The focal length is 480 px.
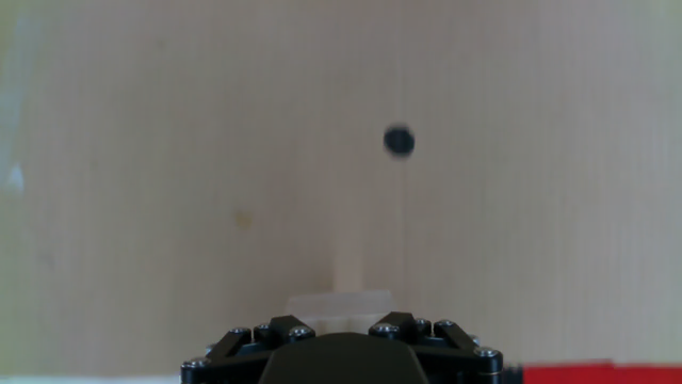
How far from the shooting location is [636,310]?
0.34 metres

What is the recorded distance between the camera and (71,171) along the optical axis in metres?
0.34

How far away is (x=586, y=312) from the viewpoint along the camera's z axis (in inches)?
13.31

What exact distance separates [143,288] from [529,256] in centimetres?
27.1

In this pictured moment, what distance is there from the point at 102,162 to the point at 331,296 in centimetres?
18.5

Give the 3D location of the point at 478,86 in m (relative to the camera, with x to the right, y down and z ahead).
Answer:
(0.094, -0.079, 0.339)

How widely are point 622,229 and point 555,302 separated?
0.07 m

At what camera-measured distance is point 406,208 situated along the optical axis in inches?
13.29

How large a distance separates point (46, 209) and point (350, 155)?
0.710 ft

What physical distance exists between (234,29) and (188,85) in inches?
2.04

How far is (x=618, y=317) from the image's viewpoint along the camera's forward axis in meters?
0.34

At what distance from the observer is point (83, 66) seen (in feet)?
1.11

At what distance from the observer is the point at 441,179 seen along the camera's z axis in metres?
0.34

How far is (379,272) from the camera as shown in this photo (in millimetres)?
338

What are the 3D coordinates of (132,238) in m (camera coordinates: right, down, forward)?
(-0.149, 0.028, 0.338)

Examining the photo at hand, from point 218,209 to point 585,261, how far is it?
0.850ft

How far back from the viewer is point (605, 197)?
1.107 feet

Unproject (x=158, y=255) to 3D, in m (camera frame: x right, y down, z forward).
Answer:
(-0.131, 0.040, 0.338)
